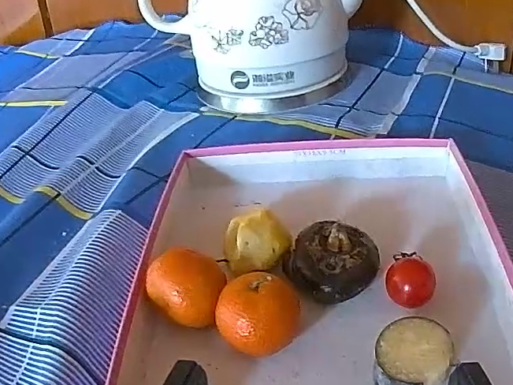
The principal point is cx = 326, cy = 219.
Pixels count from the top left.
Operator: I need the 3D location of the white kettle in the camera's coordinate frame (x right, y forward, z up). What is it in m?
Robot: (-0.052, 0.373, 0.181)
